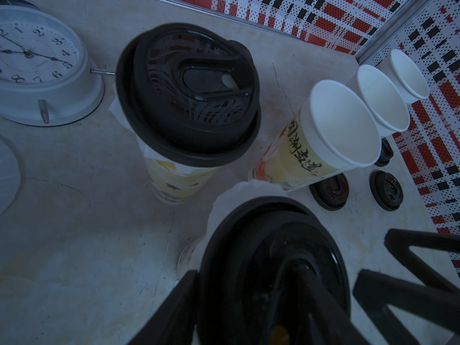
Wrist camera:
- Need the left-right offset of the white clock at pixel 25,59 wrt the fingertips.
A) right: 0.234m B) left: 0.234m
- B
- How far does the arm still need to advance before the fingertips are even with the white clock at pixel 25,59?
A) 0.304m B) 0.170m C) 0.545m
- B
